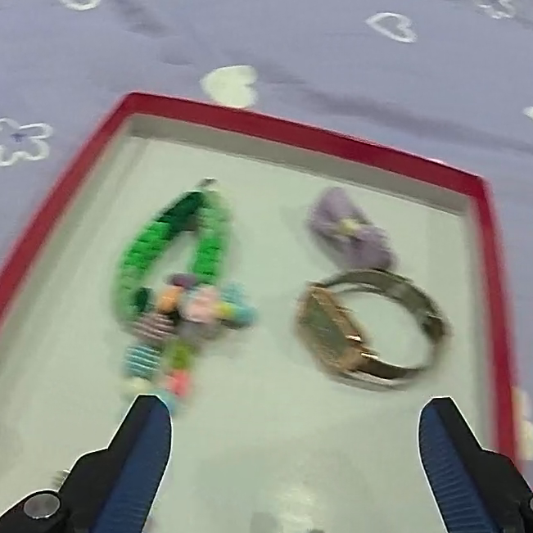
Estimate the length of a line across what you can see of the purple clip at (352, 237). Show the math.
Real size ≈ 4.8 cm
Edges: (316, 201), (383, 269)
Apparent size = √((383 − 316)² + (269 − 201)²) = 95 px
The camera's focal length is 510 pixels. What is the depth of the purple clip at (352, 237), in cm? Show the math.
Distance from the camera = focal length × real size / apparent size = 510 × 4.8 / 95 = 25.8 cm
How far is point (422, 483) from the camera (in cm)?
18.7
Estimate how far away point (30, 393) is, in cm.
17.7
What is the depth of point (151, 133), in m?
0.28
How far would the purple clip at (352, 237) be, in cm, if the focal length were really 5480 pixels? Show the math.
Distance from the camera = focal length × real size / apparent size = 5480 × 4.8 / 95 = 276.9 cm
